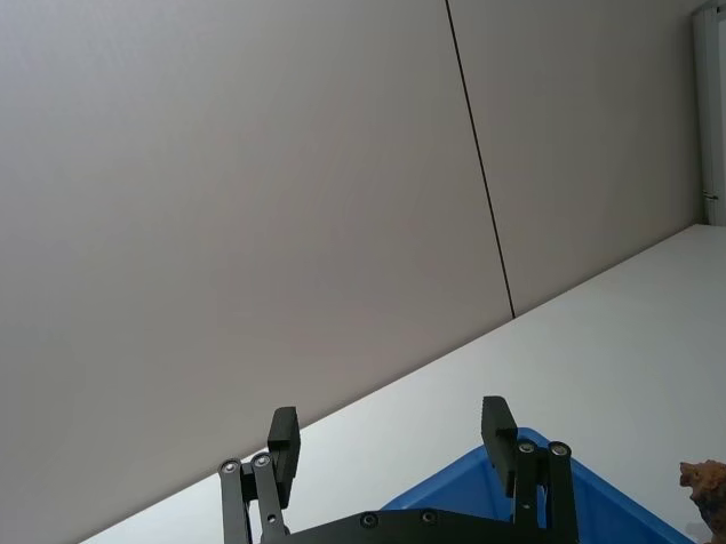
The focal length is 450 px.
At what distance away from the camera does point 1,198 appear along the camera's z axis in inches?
16.68

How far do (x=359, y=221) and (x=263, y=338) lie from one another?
18.8 centimetres

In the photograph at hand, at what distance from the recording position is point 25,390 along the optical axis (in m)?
0.460

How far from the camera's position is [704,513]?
0.297 m

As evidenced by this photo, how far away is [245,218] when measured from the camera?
0.516 meters

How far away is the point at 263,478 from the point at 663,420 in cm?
43.7

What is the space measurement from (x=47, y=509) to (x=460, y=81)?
70.0cm

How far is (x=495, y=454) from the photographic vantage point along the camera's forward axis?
0.528 feet

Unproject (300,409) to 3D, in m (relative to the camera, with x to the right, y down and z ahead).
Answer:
(-0.081, 0.178, 0.585)

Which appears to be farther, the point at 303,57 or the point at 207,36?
the point at 303,57

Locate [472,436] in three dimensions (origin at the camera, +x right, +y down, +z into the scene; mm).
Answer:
(118, 176, 485)

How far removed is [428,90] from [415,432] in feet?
1.384

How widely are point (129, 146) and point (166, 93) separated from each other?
0.067 meters

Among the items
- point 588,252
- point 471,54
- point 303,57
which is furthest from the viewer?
point 588,252

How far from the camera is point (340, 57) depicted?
52.5 centimetres

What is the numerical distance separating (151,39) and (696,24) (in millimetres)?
821

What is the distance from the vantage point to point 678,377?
1.569ft

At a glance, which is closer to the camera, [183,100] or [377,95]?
[183,100]

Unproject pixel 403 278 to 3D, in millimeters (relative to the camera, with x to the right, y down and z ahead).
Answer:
(54, 8, 612)

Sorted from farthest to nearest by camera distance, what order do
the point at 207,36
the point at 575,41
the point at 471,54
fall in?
the point at 575,41 → the point at 471,54 → the point at 207,36

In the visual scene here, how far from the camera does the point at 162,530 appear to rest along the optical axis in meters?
0.480

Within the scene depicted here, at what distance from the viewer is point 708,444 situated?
395 millimetres

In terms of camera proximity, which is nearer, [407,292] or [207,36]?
[207,36]
